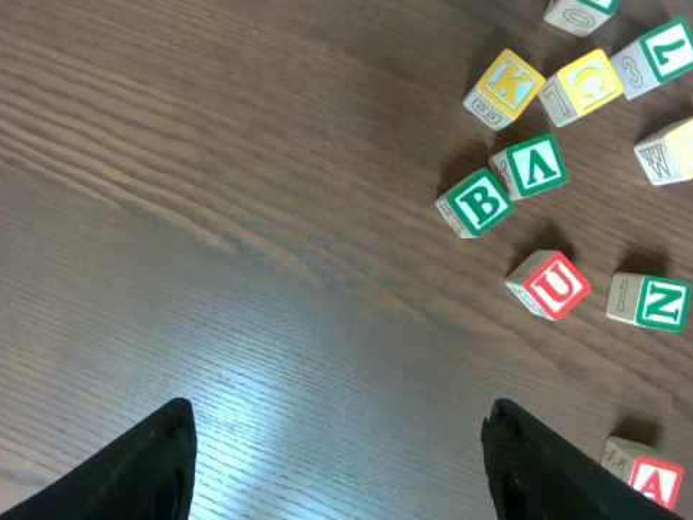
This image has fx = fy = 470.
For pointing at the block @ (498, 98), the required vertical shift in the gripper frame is up.
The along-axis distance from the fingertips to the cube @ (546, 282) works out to 16.7 cm.
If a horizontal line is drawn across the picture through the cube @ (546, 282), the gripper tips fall below it.
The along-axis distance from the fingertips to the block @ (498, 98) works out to 21.1 cm.
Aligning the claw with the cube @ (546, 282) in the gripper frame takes 12.2 cm to the right and 5.8 cm down.
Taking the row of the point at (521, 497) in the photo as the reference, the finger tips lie above it.
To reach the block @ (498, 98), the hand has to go right.
